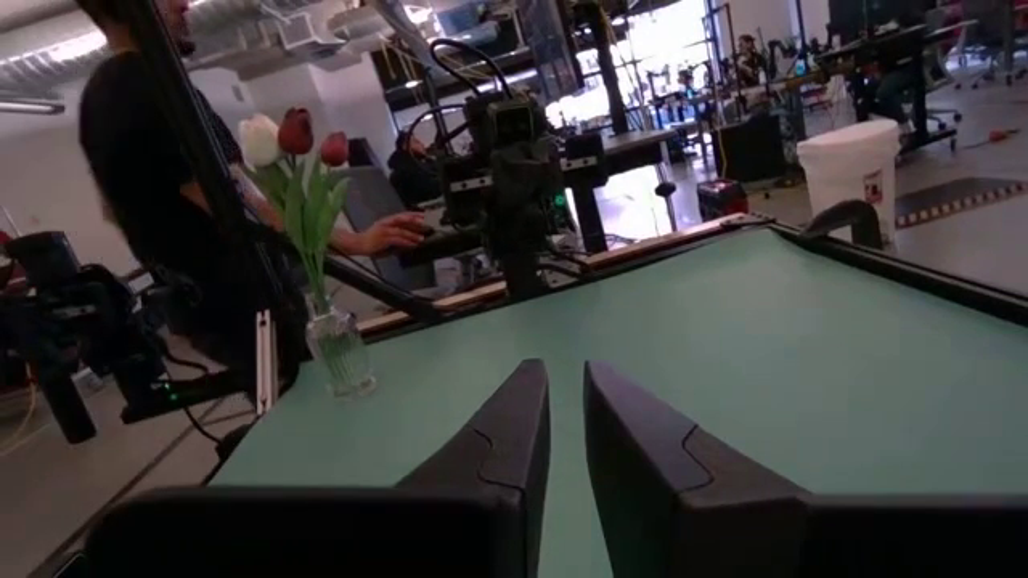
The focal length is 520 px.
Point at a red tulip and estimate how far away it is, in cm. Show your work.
Pixel: (294, 130)
Endpoints: (295, 108), (295, 154)
Size in pixels = 154 - 108 = 46 px
Real size ≈ 4.6 cm
Distance = focal length · real size / size in pixels = 520 · 4.6 / 46 = 52.0 cm
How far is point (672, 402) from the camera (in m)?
0.431
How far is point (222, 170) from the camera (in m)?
0.699
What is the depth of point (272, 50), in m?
4.971
